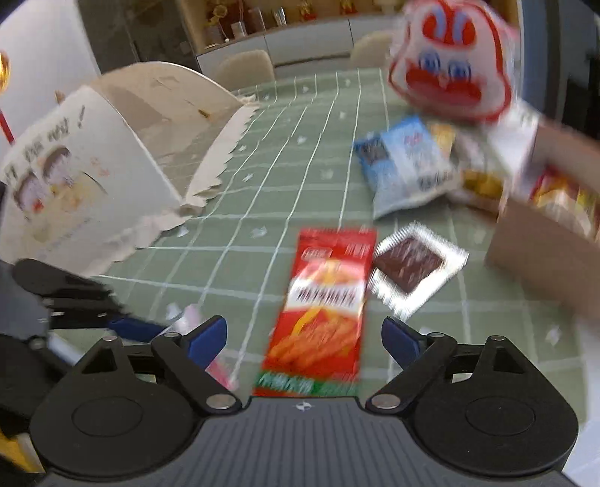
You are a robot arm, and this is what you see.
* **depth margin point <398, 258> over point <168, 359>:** 14 cm.
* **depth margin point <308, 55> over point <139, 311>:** 87 cm.
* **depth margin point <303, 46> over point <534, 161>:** 83 cm.
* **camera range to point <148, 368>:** 7 cm.
